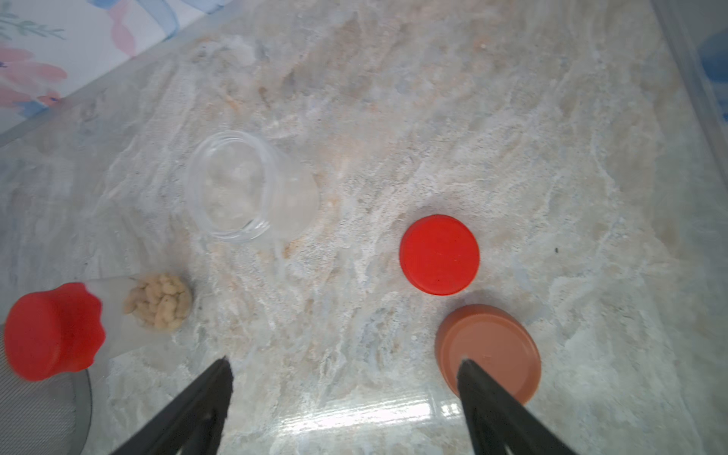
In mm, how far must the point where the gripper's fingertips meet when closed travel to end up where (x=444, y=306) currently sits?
182

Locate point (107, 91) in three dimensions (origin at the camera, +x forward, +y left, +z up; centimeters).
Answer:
(37.3, 35.2, 18.6)

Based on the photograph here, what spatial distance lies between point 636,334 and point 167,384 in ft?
1.62

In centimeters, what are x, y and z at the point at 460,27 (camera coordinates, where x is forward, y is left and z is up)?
(25.7, -11.4, 18.9)

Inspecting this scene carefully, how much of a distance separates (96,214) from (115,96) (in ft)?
0.53

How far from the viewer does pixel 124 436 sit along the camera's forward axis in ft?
1.11

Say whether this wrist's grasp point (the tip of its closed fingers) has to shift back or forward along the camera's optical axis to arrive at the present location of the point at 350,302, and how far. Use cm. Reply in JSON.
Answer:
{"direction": "forward", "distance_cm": 17.7}

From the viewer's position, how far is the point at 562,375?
0.739ft

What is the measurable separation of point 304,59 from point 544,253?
316 mm

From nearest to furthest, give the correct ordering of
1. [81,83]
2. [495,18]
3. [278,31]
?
[495,18] < [278,31] < [81,83]

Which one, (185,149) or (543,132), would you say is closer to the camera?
(543,132)

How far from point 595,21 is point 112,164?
58.1cm

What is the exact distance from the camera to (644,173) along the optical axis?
21.7cm

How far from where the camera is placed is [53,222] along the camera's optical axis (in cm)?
38.6

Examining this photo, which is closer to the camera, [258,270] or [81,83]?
[258,270]

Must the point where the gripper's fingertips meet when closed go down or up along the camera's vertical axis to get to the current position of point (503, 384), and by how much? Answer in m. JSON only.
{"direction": "down", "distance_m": 0.075}

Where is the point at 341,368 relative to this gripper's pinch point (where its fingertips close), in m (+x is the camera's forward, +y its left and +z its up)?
(0.176, 0.007, -0.089)

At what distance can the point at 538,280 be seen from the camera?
0.23 m

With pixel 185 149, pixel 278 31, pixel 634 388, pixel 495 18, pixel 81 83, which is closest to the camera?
pixel 634 388

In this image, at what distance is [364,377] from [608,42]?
1.216 feet

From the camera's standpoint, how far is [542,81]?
0.24m

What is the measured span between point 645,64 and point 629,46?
0.065ft

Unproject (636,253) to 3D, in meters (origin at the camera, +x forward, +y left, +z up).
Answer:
(0.217, -0.246, -0.020)

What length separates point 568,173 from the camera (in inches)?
9.06

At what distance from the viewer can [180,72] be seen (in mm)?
341

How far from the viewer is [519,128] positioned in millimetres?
241

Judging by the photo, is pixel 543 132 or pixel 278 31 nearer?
pixel 543 132
